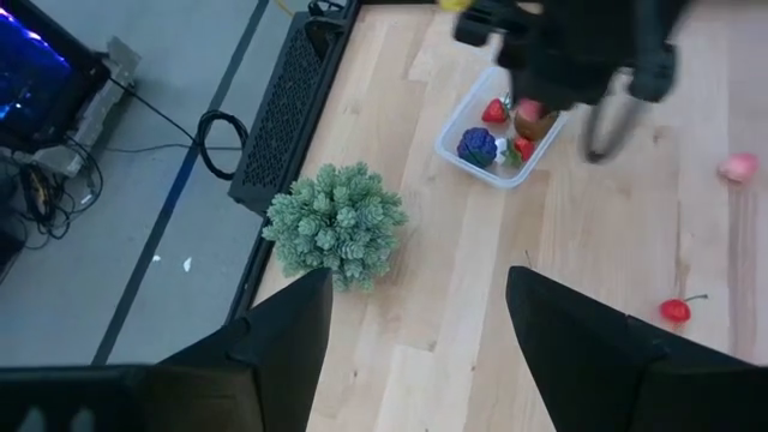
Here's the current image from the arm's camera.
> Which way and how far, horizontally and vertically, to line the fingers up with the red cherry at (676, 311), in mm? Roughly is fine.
You'd go 280 mm to the right and 164 mm down.
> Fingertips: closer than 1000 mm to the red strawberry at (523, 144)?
yes
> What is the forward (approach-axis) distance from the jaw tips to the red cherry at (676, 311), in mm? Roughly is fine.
Estimated 237 mm.
